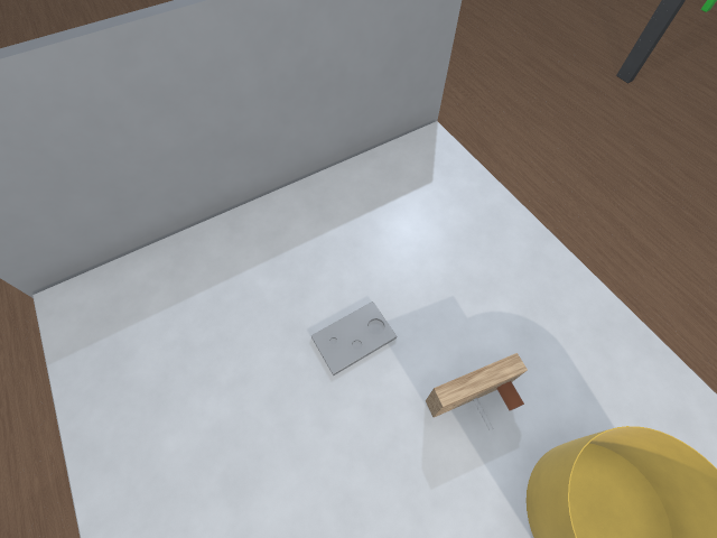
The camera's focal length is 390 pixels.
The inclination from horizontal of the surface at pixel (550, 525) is 89°.
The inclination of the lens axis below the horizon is 60°.
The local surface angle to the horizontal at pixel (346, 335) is 0°.
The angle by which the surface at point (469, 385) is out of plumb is 90°.
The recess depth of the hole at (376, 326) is 0.6 centimeters.
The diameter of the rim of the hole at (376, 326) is 2.6 centimeters.
